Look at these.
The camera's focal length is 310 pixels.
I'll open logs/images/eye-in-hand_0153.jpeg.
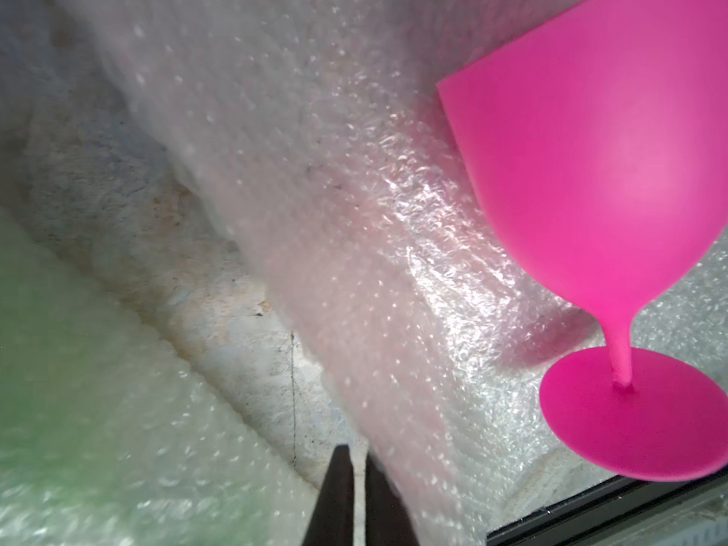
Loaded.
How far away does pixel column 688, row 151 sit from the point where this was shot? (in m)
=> 0.080
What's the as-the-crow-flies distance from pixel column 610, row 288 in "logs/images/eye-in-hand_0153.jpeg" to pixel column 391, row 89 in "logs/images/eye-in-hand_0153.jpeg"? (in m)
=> 0.105
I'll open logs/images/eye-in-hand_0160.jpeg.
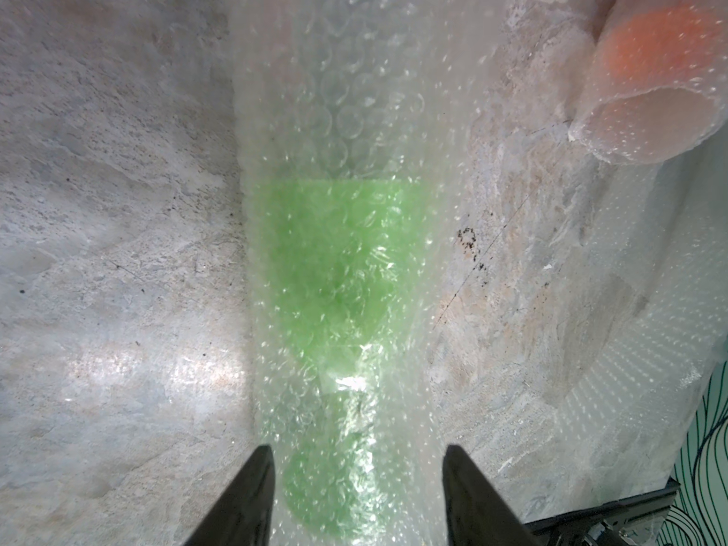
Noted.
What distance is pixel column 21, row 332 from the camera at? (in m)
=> 0.143
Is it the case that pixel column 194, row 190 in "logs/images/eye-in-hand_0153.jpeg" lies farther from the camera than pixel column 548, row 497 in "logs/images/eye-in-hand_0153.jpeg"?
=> No
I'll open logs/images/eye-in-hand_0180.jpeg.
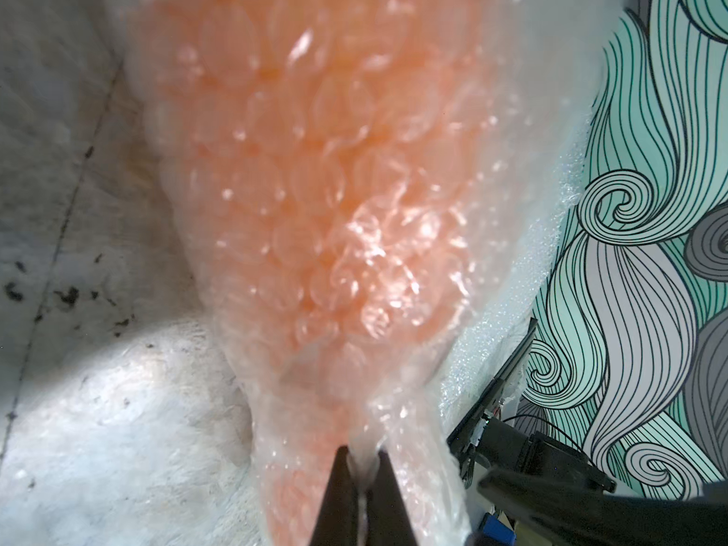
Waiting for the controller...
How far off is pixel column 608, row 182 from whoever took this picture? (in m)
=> 0.542
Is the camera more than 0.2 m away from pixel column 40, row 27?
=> No
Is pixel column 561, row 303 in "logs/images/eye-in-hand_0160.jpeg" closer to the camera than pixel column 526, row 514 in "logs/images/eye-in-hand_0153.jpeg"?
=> No
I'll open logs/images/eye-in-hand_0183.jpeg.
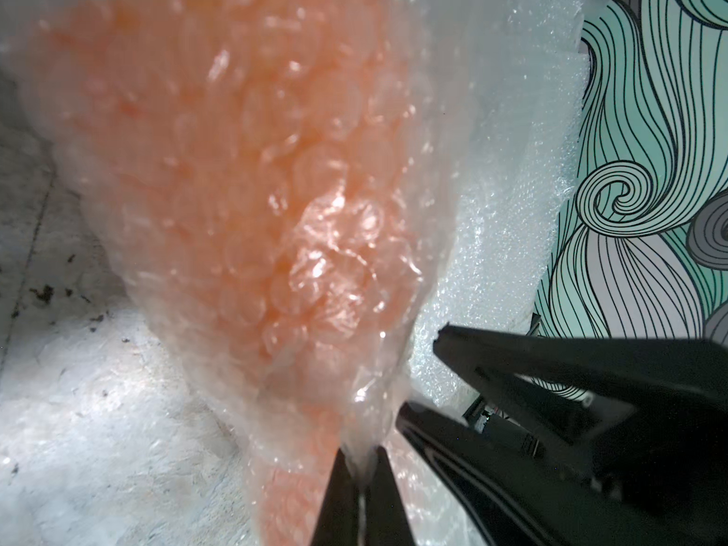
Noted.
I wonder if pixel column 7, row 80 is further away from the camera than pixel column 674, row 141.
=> No
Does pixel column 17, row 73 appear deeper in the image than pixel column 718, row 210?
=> No
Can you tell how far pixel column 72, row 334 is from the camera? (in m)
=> 0.100
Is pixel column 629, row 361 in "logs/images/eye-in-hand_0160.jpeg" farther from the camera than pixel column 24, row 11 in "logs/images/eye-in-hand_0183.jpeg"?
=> Yes
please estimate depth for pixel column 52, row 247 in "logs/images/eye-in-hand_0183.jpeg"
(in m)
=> 0.092
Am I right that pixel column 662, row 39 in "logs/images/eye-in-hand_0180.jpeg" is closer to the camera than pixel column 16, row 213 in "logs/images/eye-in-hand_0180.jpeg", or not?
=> No
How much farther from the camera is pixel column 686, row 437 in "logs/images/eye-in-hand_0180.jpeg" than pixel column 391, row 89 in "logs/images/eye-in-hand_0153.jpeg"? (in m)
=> 0.430
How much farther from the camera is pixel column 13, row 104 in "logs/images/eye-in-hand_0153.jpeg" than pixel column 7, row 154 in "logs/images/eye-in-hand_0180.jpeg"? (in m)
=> 0.044
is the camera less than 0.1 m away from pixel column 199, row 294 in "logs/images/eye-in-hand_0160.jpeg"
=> No
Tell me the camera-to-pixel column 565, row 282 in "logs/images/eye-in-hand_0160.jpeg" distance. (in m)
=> 0.314
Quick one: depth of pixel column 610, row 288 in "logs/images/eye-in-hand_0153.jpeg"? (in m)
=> 0.104
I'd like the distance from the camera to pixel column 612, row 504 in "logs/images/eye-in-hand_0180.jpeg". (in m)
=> 0.096
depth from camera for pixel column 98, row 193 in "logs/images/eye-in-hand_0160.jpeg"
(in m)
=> 0.145
